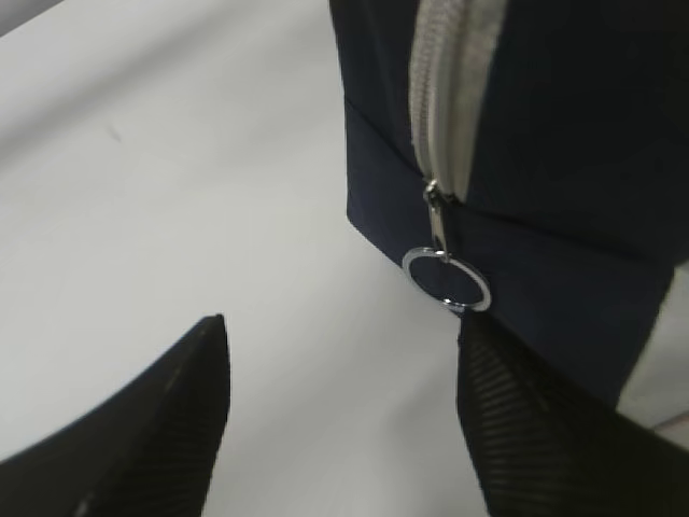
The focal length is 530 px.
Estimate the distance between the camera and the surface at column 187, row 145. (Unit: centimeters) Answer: 37.1
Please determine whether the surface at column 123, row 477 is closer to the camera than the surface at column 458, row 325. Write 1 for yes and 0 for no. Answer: 1
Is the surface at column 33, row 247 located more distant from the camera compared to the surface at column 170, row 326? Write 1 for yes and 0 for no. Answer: 1
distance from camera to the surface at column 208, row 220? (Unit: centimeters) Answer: 31.7
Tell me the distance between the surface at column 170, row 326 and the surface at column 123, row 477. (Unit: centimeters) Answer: 21.8
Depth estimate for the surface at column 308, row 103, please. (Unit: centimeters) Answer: 36.3
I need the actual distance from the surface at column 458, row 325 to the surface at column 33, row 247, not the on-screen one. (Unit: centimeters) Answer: 28.2
